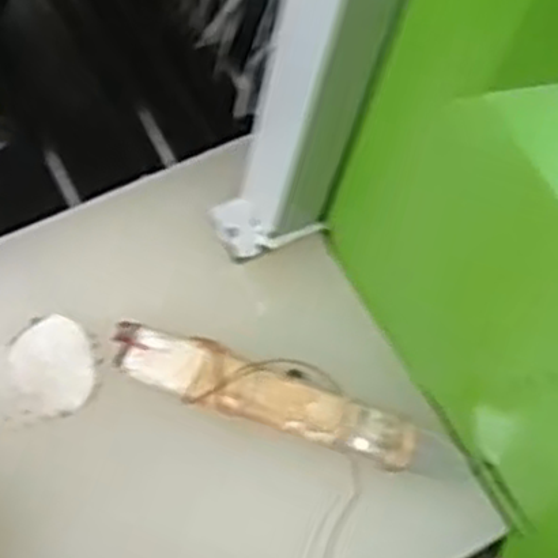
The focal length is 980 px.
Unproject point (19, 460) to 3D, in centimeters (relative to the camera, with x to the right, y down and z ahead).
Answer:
(-11.7, 8.2, 43.4)

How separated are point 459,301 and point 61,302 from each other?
0.191m

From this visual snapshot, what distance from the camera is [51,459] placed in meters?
0.439

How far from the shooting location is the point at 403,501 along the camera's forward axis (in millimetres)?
450

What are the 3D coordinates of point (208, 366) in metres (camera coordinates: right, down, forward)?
(-0.033, 0.041, 0.454)

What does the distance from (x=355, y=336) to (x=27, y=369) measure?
0.159 metres

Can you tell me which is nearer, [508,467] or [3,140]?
[508,467]

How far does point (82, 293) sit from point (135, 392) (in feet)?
0.192

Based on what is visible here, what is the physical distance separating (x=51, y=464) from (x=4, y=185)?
0.705 ft

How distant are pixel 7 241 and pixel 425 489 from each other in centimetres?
23.4

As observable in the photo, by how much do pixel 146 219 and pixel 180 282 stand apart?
4.0cm

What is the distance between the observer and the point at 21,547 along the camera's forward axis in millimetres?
422

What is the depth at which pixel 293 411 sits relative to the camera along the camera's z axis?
45.5cm

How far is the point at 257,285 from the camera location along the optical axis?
49.4 cm

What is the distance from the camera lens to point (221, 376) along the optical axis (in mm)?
453

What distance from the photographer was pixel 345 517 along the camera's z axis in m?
0.445

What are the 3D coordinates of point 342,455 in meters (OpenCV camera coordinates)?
(0.028, 0.081, 0.454)

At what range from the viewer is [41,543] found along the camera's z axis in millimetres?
425

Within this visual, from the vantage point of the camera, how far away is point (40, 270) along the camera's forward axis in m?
0.478
